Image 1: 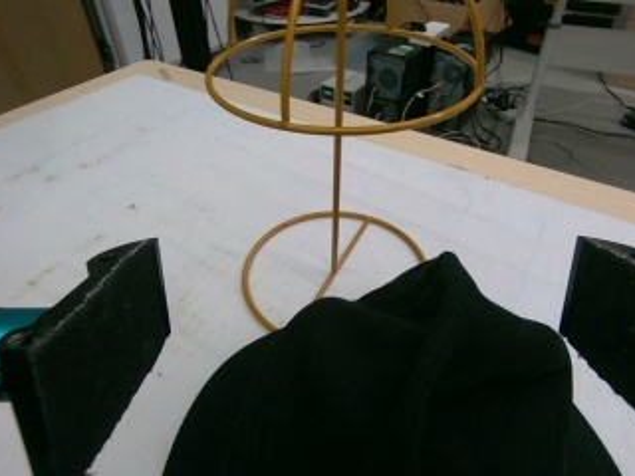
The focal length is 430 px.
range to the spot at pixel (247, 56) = 2.7 metres.
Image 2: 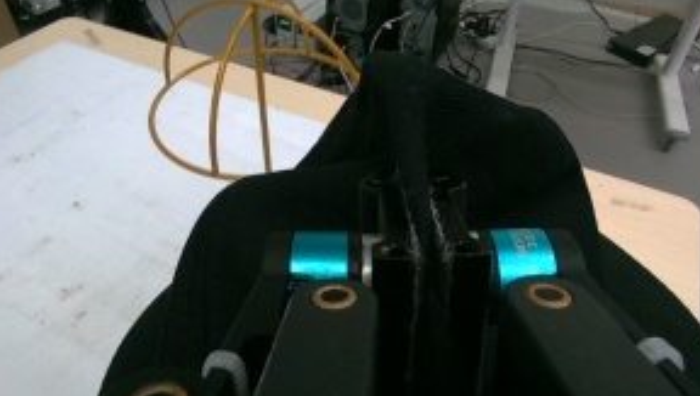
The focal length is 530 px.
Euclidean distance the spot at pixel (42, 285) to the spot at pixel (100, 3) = 2.2 metres.
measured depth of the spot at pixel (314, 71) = 2.0 metres.
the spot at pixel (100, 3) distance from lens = 2.3 metres.
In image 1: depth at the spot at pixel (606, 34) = 1.5 metres.
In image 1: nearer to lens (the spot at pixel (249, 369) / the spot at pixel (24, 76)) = The spot at pixel (249, 369).
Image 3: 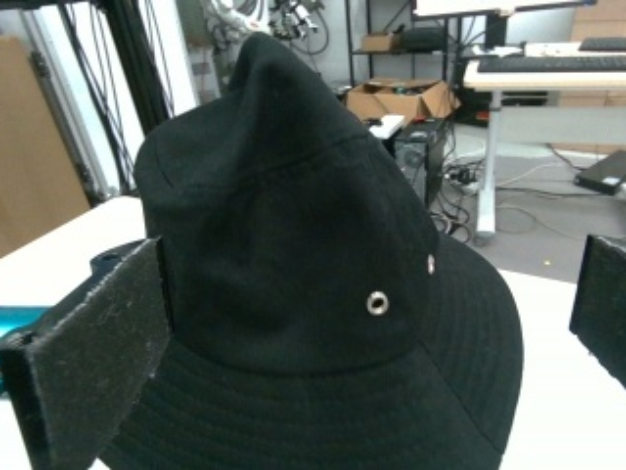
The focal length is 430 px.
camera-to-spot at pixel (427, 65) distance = 3.1 metres.
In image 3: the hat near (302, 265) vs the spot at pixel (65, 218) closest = The hat near (302, 265).
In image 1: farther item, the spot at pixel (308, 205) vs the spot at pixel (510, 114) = The spot at pixel (510, 114).
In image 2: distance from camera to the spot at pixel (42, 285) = 0.5 metres.
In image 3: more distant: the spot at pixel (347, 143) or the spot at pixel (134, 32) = The spot at pixel (134, 32).
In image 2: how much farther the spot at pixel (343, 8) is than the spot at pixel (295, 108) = 1.1 metres.
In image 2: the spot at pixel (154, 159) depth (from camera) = 0.6 metres.
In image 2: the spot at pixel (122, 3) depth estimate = 1.6 metres.
